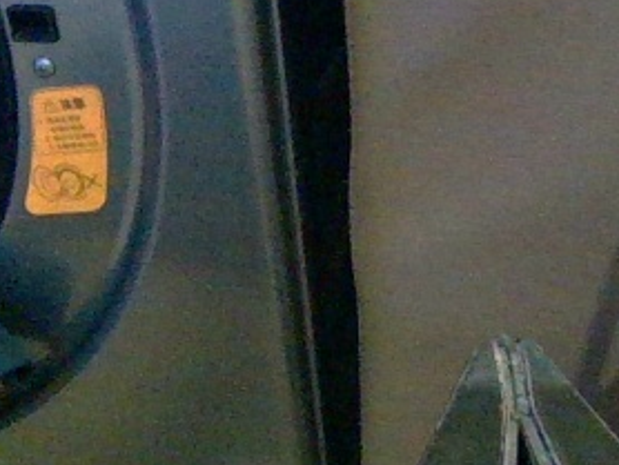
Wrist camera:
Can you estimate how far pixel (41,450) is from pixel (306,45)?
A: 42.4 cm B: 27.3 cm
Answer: B
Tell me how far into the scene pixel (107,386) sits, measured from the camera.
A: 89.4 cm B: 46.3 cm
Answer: B
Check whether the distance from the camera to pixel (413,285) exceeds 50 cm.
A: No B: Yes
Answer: A
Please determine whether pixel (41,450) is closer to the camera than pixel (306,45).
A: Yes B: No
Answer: B
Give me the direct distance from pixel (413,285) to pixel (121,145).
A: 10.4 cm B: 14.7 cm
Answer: B
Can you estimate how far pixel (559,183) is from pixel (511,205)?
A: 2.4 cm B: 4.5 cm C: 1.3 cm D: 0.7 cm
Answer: A
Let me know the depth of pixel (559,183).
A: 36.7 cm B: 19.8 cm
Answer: A
